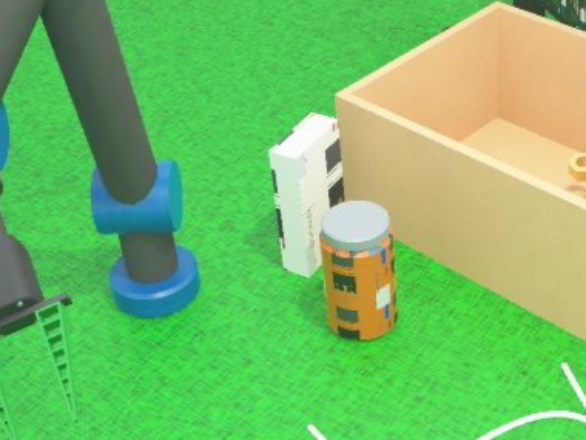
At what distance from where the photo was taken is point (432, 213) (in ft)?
4.414

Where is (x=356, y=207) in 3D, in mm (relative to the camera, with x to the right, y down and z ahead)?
(68, -13, 1247)

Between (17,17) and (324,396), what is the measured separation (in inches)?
19.30

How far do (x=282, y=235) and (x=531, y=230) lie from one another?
292 millimetres

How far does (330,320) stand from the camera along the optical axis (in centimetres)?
129.0

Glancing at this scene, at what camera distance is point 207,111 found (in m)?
1.701

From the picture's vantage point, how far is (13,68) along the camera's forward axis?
1054 mm

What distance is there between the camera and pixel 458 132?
1.562 meters

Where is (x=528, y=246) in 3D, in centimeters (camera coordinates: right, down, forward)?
(25.0, 2.8, 124.8)

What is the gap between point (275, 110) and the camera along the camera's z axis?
1688 millimetres

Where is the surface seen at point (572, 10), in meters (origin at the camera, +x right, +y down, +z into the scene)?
(0.367, -0.275, 1.536)

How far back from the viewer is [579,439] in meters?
1.144

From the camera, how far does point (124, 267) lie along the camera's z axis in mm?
1372

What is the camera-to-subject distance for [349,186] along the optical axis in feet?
4.734
